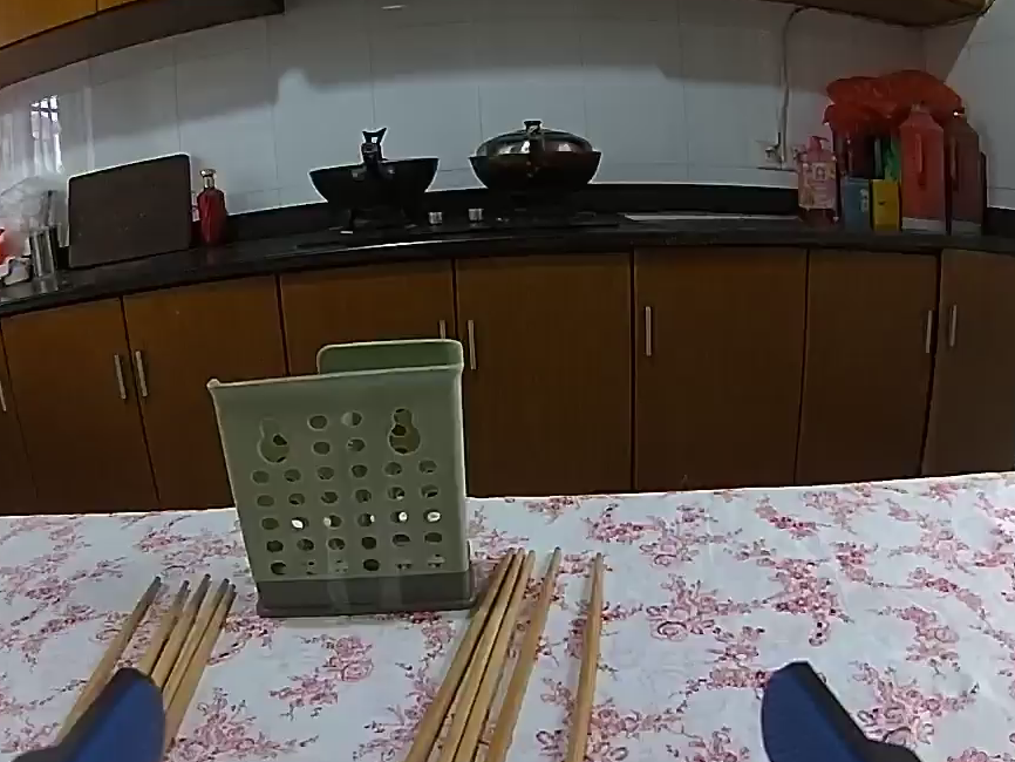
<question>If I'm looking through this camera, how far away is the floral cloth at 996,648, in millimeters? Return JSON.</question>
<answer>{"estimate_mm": 318}</answer>
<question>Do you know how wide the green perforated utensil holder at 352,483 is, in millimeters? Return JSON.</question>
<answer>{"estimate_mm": 130}</answer>
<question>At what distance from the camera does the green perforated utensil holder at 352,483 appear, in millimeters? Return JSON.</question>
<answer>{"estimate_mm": 383}</answer>
